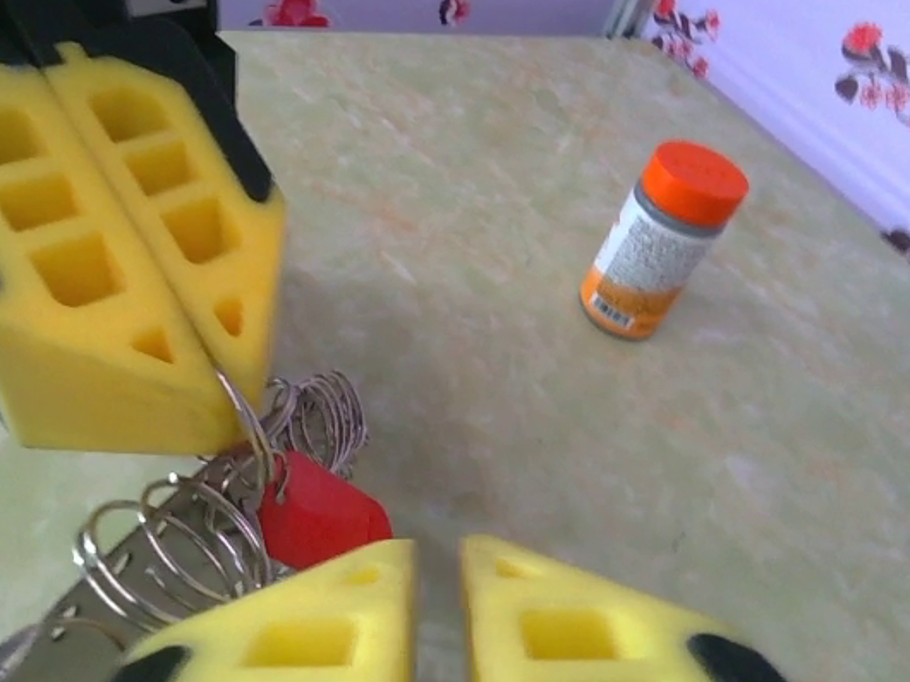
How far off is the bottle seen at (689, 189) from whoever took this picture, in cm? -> around 32.9 centimetres
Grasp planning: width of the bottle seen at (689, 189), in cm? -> around 4.8 centimetres
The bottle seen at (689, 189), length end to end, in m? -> around 0.115 metres
